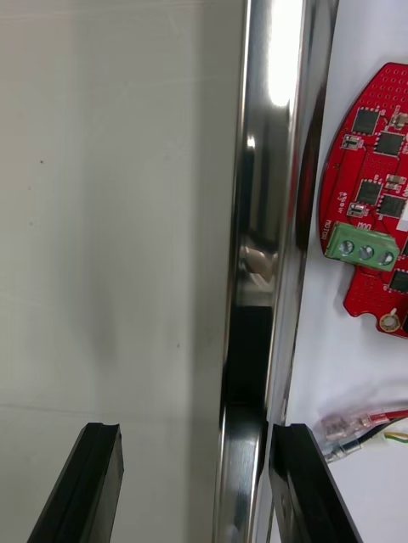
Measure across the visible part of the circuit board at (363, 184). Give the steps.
True span ≈ 6.3 cm
Edge pixels: (363, 91), (363, 313)
Span in pixels = 313 - 91 = 222 px
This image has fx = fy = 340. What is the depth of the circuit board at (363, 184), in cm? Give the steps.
Depth = focal length × true span / span in pixels = 340 × 6.3 / 222 = 9.6 cm
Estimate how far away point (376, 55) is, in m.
0.09
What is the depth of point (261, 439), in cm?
8.9
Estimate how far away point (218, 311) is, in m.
0.11
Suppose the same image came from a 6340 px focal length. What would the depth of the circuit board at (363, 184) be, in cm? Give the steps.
Depth = focal length × true span / span in pixels = 6340 × 6.3 / 222 = 179.9 cm
